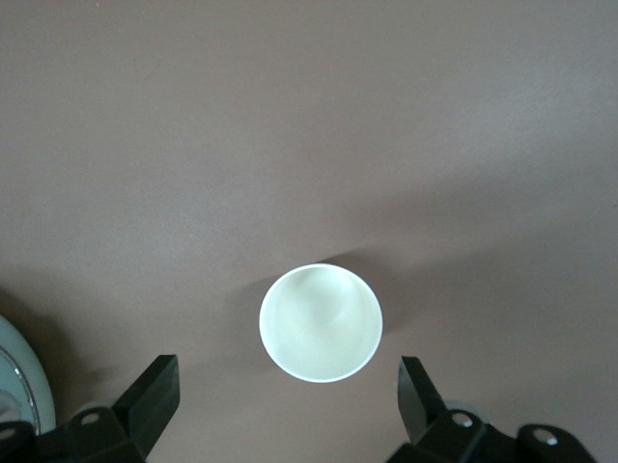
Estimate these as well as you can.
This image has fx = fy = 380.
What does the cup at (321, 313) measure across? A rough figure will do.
8cm.
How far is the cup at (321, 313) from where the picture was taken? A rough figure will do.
31cm.
